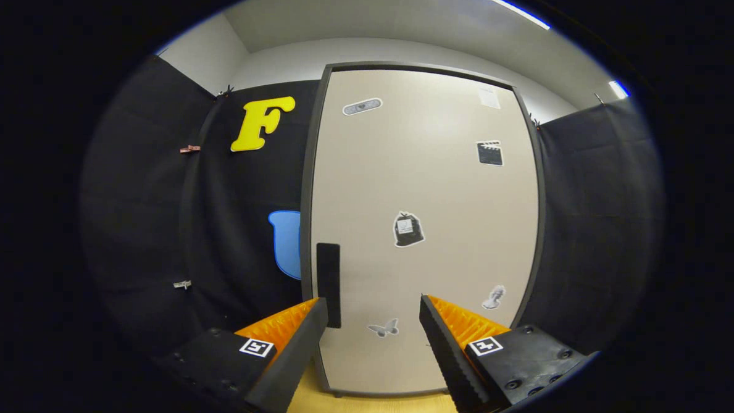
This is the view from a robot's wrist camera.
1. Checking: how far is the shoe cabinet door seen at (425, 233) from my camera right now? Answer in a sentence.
It's roughly 26.8cm from the lens.
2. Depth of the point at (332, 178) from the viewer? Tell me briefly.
Somewhere near 28.7cm.
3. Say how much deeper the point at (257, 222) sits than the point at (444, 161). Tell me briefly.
48.4cm farther.
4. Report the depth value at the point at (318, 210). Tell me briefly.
Roughly 28.4cm.
